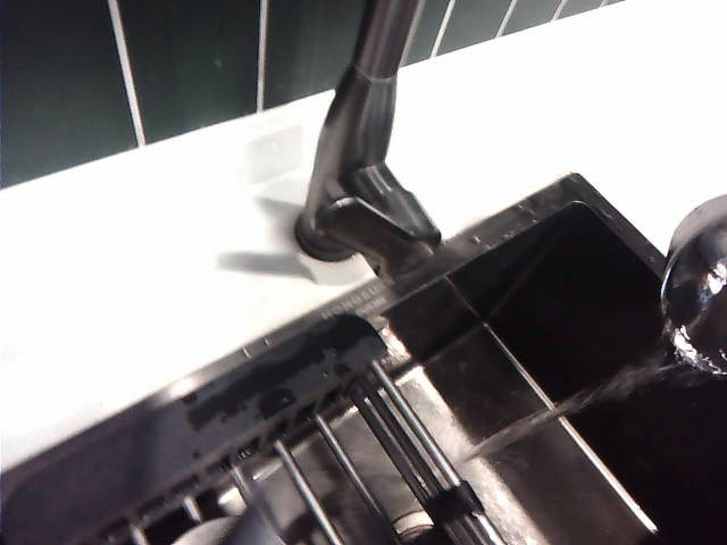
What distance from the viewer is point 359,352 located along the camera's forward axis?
0.320 metres

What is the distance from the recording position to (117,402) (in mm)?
280

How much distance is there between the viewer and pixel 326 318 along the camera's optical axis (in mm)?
329

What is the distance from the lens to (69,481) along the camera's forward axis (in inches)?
9.85

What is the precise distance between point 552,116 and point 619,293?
0.596ft

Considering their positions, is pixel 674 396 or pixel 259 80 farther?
pixel 674 396

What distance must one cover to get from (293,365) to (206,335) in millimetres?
56

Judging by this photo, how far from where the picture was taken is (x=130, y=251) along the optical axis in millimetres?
328

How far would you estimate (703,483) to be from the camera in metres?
0.454

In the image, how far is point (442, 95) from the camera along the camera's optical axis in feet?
1.440

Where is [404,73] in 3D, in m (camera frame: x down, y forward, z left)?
(-0.155, 0.399, -0.024)

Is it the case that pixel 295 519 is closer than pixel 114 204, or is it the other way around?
pixel 114 204

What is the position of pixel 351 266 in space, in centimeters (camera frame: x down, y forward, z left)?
(-0.5, 36.0, 1.5)

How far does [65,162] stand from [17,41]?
0.248 ft

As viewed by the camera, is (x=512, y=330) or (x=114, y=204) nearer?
(x=114, y=204)

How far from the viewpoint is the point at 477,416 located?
537 mm

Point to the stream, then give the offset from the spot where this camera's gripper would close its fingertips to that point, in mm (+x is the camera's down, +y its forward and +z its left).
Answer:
(567, 403), offset (98, 448, -213)

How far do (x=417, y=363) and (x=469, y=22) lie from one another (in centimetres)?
32.5
